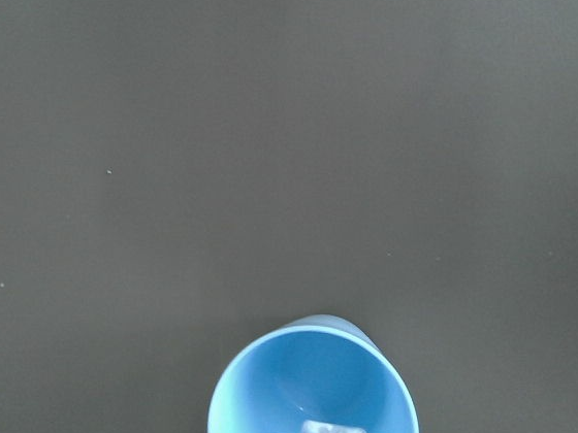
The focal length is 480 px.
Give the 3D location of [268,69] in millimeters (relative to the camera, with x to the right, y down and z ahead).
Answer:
(-11, -82, 265)

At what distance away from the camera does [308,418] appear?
9.69 inches

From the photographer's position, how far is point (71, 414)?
276 millimetres

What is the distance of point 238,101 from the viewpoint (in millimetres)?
267

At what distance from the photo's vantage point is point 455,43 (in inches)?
9.90

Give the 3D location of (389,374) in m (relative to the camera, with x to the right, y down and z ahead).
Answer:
(0.041, 0.064, 0.195)

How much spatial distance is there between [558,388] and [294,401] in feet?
0.437

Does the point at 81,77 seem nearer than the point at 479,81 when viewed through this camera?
No

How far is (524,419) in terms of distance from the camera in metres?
0.243

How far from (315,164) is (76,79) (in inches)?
5.94

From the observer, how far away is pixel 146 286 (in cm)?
27.2

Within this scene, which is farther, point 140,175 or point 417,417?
point 140,175

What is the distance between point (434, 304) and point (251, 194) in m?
0.114

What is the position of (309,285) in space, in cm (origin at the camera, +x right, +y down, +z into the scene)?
(1.1, 3.7, 25.9)

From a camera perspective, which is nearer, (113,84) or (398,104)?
(398,104)

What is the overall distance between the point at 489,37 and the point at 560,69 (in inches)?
1.56

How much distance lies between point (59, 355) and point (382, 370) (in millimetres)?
186

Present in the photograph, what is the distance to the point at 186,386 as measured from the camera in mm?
267

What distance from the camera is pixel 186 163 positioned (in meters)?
0.270

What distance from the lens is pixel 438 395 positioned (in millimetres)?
249

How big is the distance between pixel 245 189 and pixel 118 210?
7.6 cm
